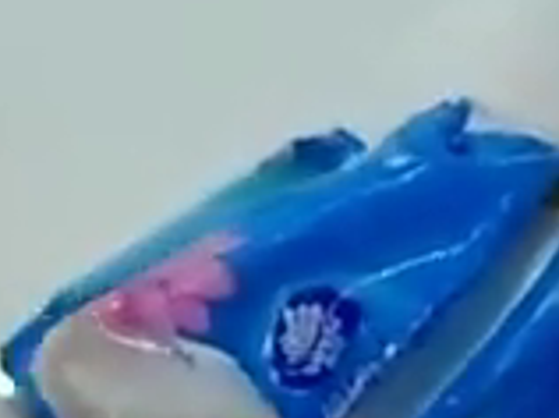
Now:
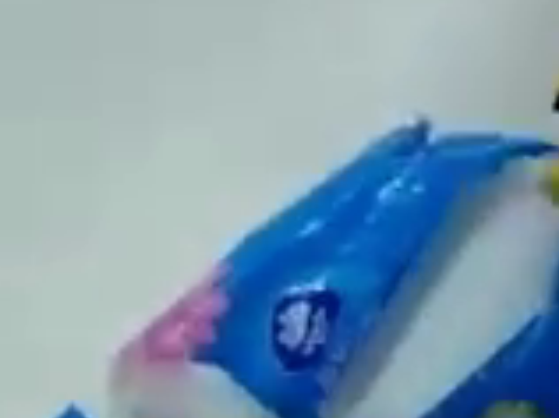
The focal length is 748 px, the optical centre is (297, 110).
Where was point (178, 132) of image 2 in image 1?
[365, 43]
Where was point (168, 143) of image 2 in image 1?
[359, 47]
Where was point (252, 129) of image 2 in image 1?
[405, 47]
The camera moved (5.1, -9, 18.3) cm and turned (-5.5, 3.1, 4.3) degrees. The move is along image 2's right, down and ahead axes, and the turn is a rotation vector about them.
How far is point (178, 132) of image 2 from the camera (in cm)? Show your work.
Match in image 1: (365, 43)
Lens distortion: small
Corrected for the turn = (365, 43) rotated by (5.5, -3.1, -4.3) degrees = (317, -33)
Shift in y = -33 − 132 = -165 px
Pixels from centre = -33 − 110 = -143 px
Depth = (focal length × move down − pixels from centre × move ahead) / shift = (748 × (-9) − (-143) × 18.3) / (-165) = (-6732 − (-2616.9)) / (-165) = -4115.1 / (-165) = 24.9 cm
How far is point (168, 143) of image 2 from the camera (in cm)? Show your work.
Match in image 1: (359, 47)
Lens distortion: small
Corrected for the turn = (359, 47) rotated by (5.5, -3.1, -4.3) degrees = (311, -29)
Shift in y = -29 − 143 = -172 px
Pixels from centre = -29 − 110 = -139 px
Depth = (focal length × move down − pixels from centre × move ahead) / shift = (748 × (-9) − (-139) × 18.3) / (-172) = (-6732 − (-2543.7)) / (-172) = -4188.3 / (-172) = 24.4 cm
